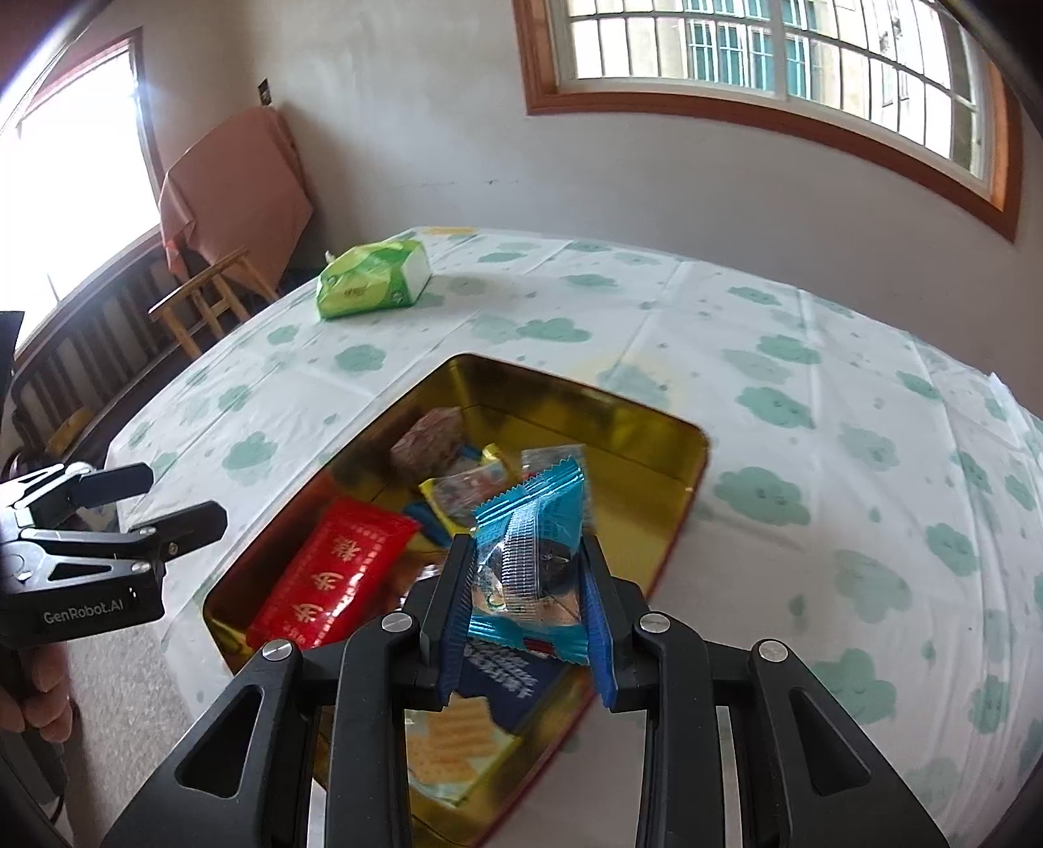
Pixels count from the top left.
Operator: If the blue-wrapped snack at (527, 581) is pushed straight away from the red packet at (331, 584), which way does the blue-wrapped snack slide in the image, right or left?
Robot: right
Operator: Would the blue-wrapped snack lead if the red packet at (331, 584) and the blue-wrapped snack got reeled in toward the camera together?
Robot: yes
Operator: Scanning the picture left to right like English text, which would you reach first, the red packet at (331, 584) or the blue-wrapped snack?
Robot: the red packet
